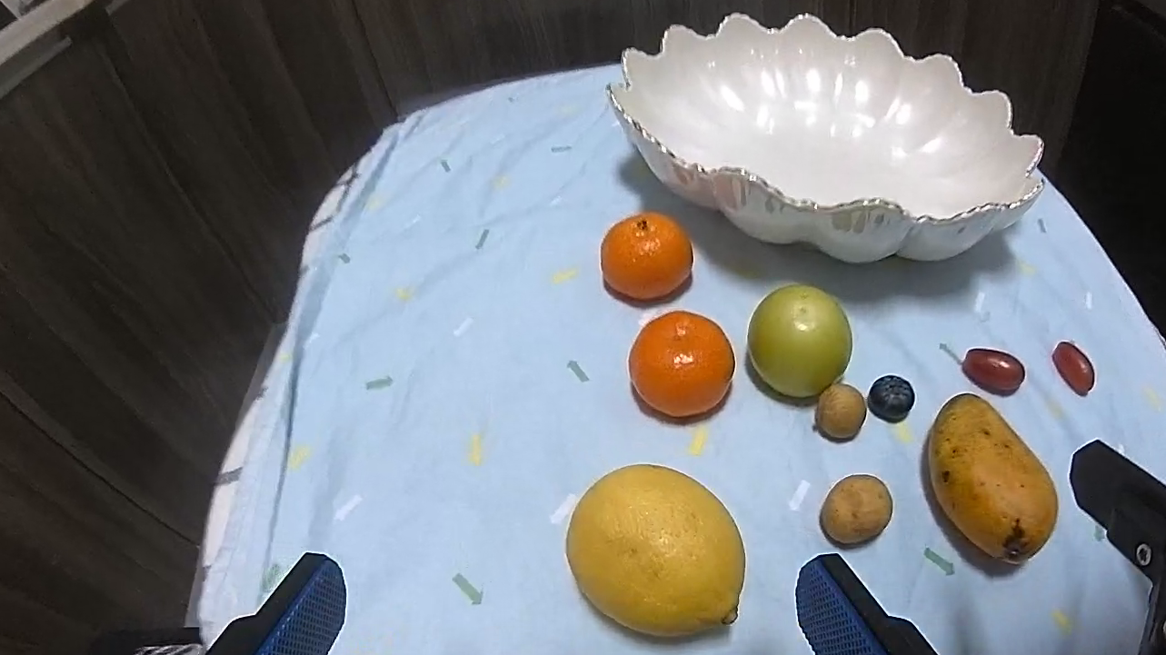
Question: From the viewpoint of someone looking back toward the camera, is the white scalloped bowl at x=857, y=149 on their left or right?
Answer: left

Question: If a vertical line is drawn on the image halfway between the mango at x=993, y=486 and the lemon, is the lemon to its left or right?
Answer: left

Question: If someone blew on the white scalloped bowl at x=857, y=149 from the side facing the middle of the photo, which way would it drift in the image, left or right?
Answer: right

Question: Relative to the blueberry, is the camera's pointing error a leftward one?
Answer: yes

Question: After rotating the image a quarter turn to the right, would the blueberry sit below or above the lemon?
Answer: below

